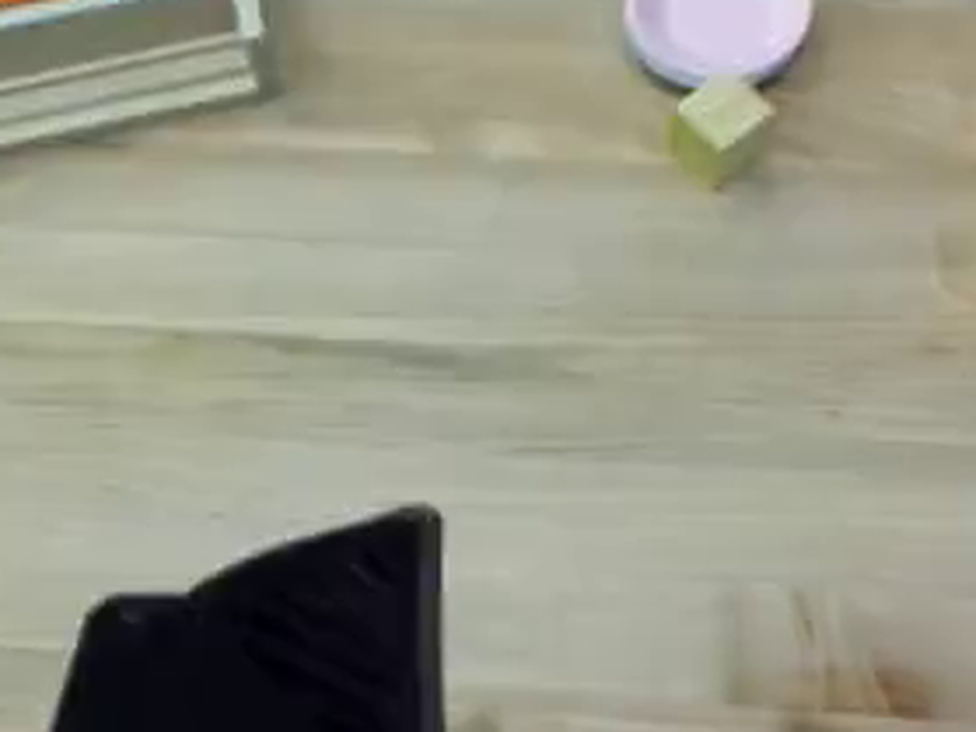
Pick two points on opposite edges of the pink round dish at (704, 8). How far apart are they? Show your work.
Real span ≈ 7.9 cm
Endpoints: (627, 8), (809, 8)
Span in pixels = 809 - 627 = 182 px
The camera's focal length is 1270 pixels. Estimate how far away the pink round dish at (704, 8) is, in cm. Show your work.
Distance from the camera = focal length * real span / span in pixels = 1270 * 7.9 / 182 = 55.1 cm
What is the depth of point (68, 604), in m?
0.48
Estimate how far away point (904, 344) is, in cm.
50.4
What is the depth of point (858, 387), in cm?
49.7
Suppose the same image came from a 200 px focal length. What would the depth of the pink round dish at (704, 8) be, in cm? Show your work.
Distance from the camera = focal length * real span / span in pixels = 200 * 7.9 / 182 = 8.7 cm
